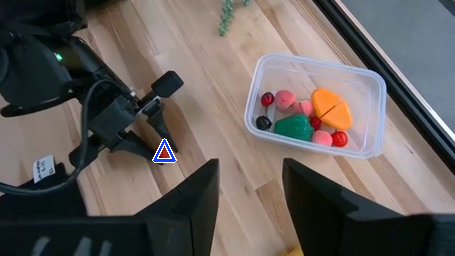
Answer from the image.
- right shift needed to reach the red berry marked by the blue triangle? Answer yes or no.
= no
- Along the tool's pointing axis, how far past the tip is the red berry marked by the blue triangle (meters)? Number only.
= 0.231
